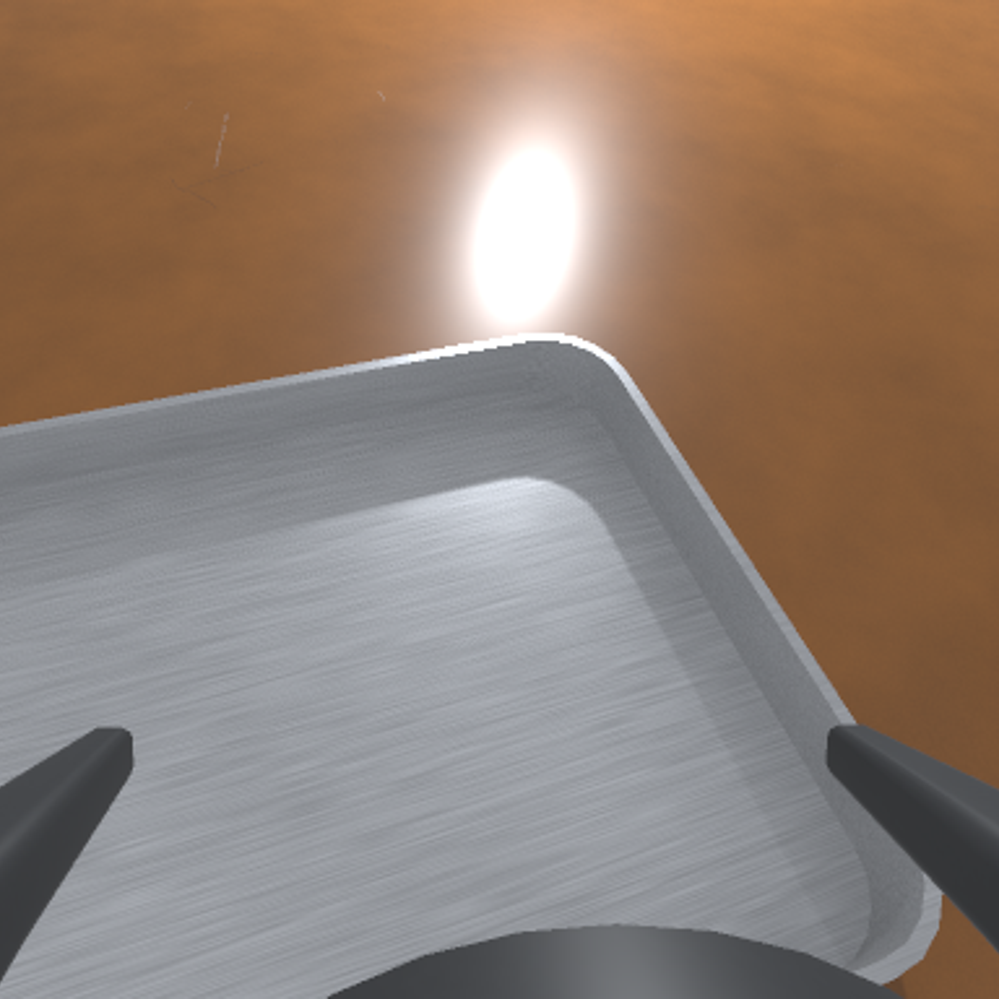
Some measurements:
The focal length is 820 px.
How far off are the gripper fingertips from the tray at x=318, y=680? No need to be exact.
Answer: Approx. 0.08 metres
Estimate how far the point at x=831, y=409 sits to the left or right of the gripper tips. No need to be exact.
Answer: Right by 0.12 metres
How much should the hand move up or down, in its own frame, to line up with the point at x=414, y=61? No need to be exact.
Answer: Up by 0.19 metres
